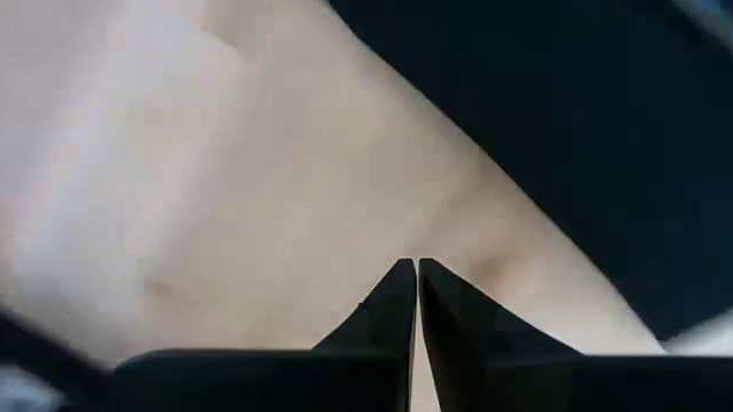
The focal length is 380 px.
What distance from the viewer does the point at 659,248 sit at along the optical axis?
13.8 cm

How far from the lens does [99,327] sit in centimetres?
17.7

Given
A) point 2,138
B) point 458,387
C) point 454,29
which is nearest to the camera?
point 458,387

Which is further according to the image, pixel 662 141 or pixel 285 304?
pixel 285 304

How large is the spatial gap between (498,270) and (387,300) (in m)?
0.088

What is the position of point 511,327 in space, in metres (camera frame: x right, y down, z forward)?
(0.025, 0.021, 0.064)

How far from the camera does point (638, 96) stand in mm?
117

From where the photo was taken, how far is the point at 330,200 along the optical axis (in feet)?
0.473

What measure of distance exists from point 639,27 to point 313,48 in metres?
0.098

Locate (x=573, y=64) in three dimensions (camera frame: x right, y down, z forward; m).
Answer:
(0.064, -0.044, 0.115)

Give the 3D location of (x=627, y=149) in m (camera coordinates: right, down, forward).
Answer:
(0.087, -0.019, 0.123)

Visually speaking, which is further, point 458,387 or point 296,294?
point 296,294

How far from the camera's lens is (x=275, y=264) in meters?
0.157

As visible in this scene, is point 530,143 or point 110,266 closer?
point 530,143

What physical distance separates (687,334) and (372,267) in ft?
0.446

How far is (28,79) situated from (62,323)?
111 millimetres

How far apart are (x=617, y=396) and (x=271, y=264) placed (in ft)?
0.454

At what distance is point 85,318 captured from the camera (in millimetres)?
175

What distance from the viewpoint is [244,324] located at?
6.72 inches

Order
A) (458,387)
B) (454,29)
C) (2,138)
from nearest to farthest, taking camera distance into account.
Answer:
(458,387) < (454,29) < (2,138)

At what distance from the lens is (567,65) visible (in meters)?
0.115

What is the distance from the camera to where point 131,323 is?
0.174m

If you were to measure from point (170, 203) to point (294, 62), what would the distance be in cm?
7.6
